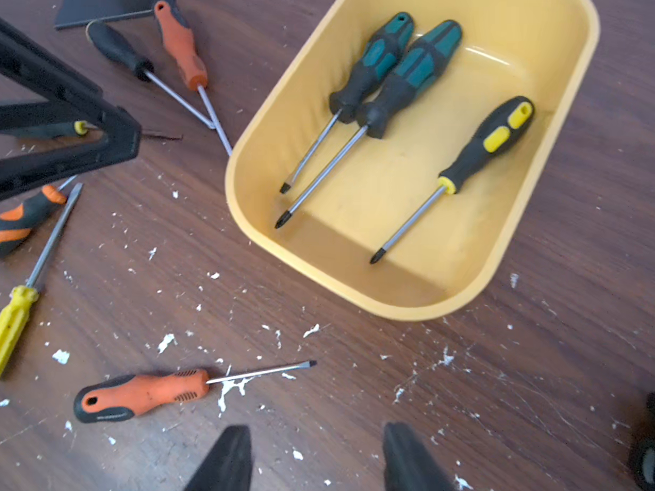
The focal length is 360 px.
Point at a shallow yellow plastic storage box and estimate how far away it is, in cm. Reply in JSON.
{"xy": [524, 13], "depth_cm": 25.3}
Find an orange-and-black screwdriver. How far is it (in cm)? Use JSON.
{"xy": [6, 231], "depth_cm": 30.2}
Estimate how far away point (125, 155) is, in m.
0.16
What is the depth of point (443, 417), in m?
0.22
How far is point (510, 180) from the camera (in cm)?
24.4
